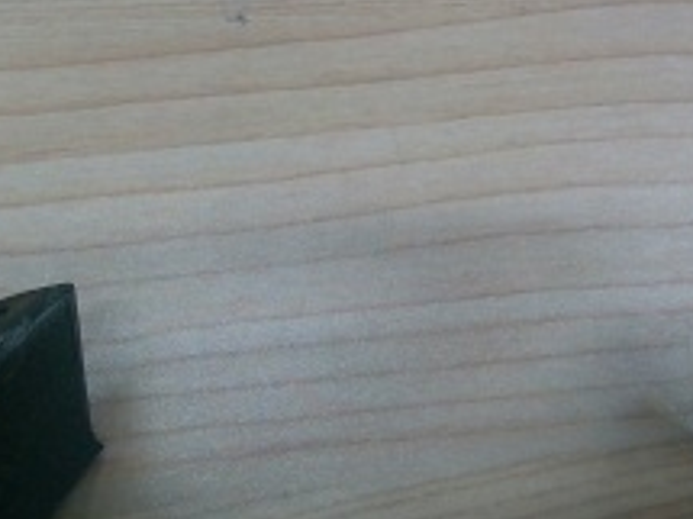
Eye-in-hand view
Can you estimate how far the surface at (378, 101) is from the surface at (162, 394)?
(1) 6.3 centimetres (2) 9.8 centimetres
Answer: (1) 6.3 centimetres
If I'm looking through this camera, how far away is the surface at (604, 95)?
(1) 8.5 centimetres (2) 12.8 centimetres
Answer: (2) 12.8 centimetres
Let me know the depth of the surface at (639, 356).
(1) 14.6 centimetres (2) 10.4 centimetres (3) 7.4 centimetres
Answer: (2) 10.4 centimetres
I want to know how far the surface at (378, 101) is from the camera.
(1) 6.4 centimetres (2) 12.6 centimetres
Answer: (2) 12.6 centimetres
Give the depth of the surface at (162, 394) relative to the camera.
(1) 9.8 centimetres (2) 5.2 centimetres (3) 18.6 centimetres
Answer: (1) 9.8 centimetres
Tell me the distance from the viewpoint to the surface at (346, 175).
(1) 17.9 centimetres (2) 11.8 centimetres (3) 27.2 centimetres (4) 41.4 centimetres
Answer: (2) 11.8 centimetres
